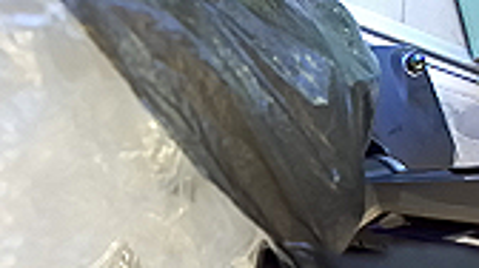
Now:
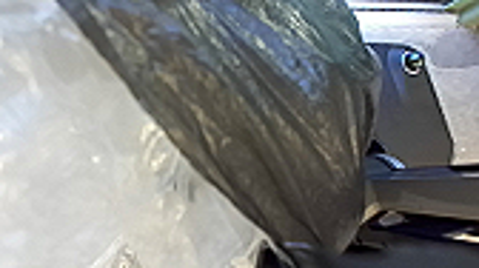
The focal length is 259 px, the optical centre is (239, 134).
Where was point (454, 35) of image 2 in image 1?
out of view
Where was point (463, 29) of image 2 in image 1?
out of view
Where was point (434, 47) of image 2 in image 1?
[462, 115]
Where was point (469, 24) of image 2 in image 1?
out of view
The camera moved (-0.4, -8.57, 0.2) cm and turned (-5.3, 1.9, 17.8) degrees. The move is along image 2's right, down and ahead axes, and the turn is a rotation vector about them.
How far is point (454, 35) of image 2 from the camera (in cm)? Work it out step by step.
Same point in image 1: out of view, so can't triangulate
Depth ≈ 107.7 cm
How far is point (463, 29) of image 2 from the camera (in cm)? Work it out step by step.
Same point in image 1: out of view, so can't triangulate
Depth ≈ 109.3 cm
